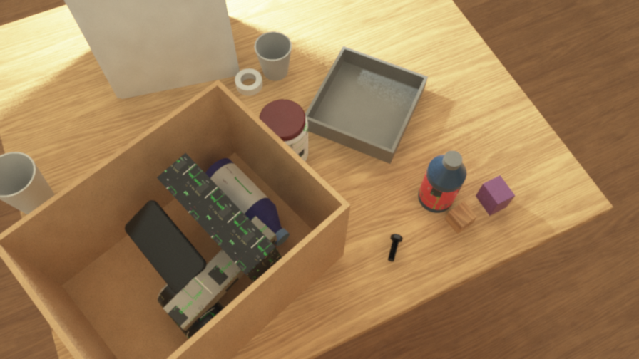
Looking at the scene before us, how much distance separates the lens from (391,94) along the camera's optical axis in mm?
1144

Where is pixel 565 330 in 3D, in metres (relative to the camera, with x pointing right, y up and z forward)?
(0.745, -0.456, 1.689)

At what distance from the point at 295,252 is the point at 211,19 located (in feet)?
1.598

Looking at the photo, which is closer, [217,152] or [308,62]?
[217,152]

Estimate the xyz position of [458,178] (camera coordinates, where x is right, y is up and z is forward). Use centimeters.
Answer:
(23.3, 0.2, 93.2)

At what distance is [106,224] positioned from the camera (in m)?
0.929

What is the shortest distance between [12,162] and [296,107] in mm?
500

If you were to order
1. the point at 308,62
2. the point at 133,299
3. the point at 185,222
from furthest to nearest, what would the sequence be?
the point at 308,62 > the point at 185,222 > the point at 133,299

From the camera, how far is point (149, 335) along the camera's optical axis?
3.030 ft

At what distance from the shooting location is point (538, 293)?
1738mm

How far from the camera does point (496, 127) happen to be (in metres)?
1.113

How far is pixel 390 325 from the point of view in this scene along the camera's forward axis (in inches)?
66.60

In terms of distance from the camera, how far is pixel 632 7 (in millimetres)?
2272

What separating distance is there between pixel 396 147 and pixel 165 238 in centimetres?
45.9

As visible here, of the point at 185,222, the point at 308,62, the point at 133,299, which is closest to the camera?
the point at 133,299

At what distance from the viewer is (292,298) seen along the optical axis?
36.96 inches

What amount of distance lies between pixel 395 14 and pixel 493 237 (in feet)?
1.796

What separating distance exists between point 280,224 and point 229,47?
360 millimetres

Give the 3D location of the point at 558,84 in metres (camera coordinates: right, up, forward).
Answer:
(0.898, 0.357, 2.097)

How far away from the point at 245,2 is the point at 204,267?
666mm

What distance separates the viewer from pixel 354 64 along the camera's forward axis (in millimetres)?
1175

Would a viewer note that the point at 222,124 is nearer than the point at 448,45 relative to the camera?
Yes
